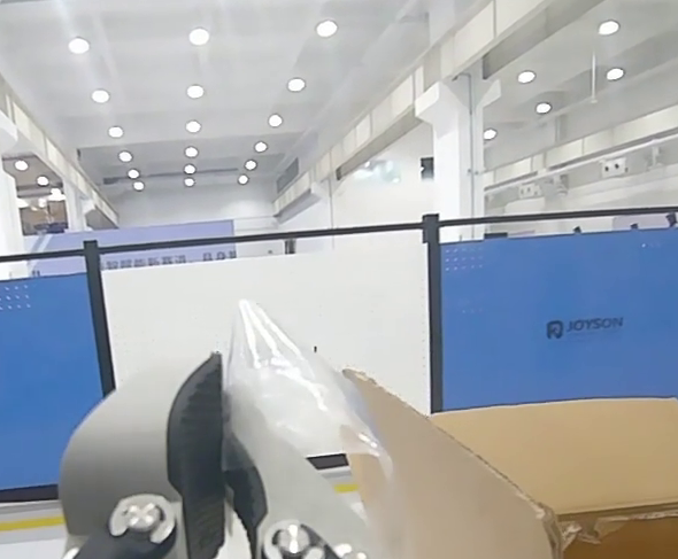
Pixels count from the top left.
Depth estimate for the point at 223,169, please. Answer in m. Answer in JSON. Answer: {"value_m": 7.57}
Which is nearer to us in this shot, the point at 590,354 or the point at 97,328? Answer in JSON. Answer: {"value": "point at 97,328"}
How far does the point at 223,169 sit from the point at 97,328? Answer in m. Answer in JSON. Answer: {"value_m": 5.64}
